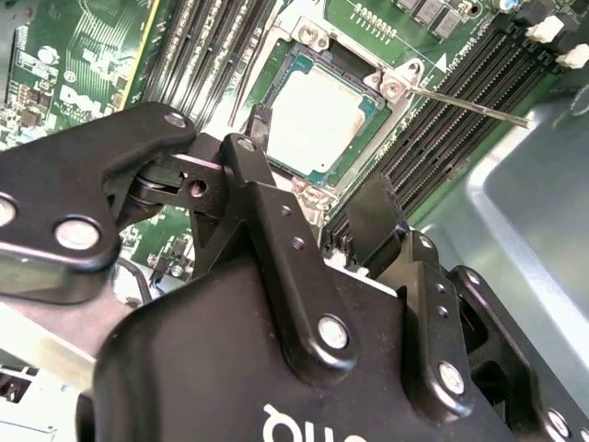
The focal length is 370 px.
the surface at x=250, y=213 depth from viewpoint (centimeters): 9.0
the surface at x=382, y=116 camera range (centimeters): 18.5
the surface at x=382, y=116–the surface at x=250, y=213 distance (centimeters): 12.2
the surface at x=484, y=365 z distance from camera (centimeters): 10.4
